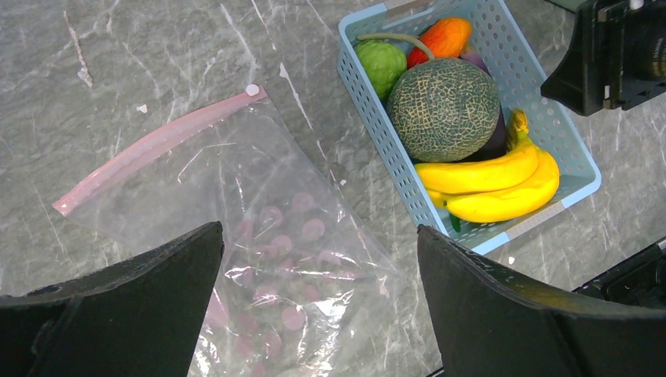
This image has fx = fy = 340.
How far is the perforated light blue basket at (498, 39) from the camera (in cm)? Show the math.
True size ≈ 21.8 cm
Edges: (380, 155), (541, 65)
Size in pixels = √((541 − 380)² + (155 − 65)²) = 184 px
Depth = focal length × true size / size in pixels = 340 × 21.8 / 184 = 40.3 cm
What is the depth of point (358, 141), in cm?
44.0
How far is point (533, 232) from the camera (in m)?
0.46
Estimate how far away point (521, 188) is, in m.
0.37
